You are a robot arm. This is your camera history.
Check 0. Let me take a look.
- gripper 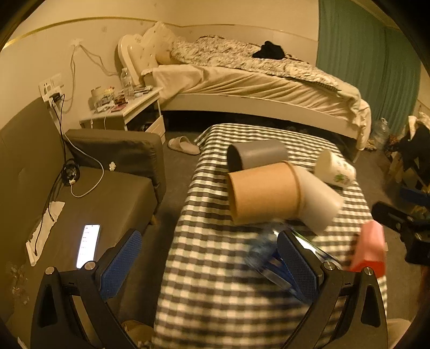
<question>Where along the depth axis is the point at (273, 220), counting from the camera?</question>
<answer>0.168 m</answer>
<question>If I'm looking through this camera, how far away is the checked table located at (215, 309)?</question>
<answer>0.153 m</answer>
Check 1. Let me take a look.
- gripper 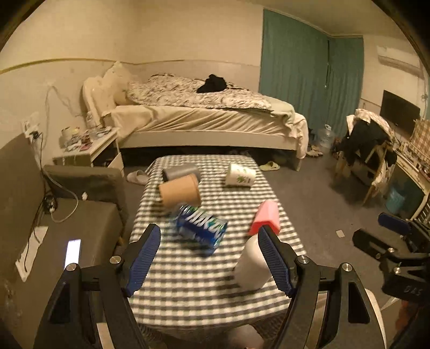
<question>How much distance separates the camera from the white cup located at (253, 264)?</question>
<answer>0.209 m</answer>
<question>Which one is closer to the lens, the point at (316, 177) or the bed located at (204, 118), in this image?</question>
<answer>the bed located at (204, 118)</answer>
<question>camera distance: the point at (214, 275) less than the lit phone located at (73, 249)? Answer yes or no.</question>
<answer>yes</answer>
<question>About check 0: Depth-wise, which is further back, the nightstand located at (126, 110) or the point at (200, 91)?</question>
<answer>the point at (200, 91)</answer>
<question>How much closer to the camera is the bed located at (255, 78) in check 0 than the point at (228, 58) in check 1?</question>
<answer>1.155 m</answer>
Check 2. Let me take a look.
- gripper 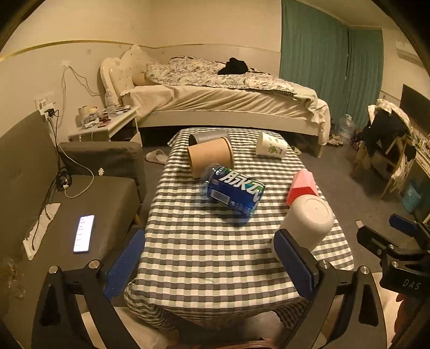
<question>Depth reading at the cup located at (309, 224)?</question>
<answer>0.165 m</answer>
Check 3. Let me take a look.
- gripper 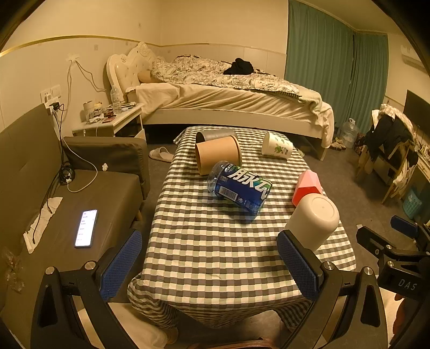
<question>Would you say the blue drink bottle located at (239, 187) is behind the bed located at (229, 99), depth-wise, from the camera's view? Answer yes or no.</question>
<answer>no</answer>
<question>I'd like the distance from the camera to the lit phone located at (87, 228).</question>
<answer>0.446 m</answer>
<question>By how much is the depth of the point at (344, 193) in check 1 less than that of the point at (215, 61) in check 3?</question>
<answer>0.243 m</answer>
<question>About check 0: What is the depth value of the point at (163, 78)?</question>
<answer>1.008 m</answer>
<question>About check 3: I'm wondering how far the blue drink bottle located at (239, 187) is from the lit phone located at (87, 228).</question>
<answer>0.527 m</answer>
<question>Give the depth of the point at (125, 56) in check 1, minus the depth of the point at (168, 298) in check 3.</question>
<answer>1.375 m</answer>
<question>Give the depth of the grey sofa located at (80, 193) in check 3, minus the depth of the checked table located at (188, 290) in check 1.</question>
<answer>0.325 m</answer>
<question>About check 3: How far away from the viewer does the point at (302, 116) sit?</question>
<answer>1.191 m</answer>
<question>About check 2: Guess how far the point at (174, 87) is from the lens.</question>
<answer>1.171 m</answer>
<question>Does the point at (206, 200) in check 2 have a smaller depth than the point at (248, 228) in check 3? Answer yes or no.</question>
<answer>no</answer>
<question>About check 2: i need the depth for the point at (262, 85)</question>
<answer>1.108 m</answer>
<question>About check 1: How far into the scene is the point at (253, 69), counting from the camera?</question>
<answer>2.181 m</answer>
